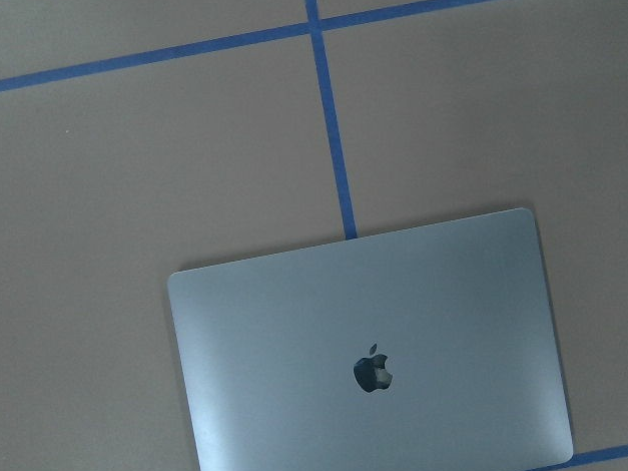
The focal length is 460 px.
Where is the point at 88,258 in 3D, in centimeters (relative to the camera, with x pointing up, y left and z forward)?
(-1.9, 19.2, 39.7)

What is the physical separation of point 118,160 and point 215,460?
0.267m

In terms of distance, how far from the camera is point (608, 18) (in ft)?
1.281

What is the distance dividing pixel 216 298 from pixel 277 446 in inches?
5.31

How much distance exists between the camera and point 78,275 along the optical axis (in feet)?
1.303

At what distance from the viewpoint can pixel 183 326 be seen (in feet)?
1.281

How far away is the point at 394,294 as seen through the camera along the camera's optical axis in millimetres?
388

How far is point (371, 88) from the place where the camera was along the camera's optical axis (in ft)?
1.292

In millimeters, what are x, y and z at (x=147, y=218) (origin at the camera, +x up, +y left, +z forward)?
(14, 142, 397)

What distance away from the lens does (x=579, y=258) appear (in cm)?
39.3

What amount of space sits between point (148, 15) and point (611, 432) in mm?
530

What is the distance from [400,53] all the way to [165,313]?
0.974ft

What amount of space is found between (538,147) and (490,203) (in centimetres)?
6.2

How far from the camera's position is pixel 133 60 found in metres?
0.396

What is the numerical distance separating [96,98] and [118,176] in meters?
0.069

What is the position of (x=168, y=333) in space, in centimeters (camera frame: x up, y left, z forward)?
(-8.3, 12.4, 39.7)

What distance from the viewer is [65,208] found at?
397 millimetres

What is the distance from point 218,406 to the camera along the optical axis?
0.391 m
